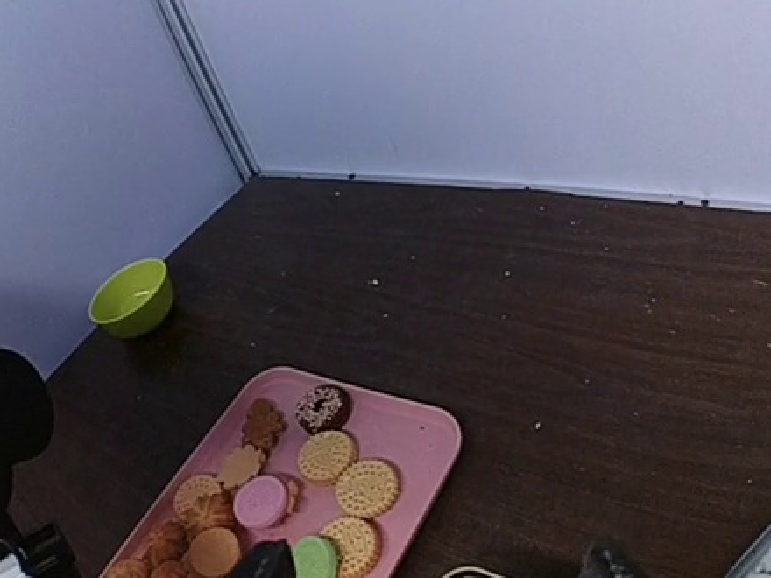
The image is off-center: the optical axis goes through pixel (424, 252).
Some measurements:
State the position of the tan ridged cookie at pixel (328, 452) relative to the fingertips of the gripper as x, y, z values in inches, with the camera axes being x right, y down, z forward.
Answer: (-3.0, 4.0, 13.6)
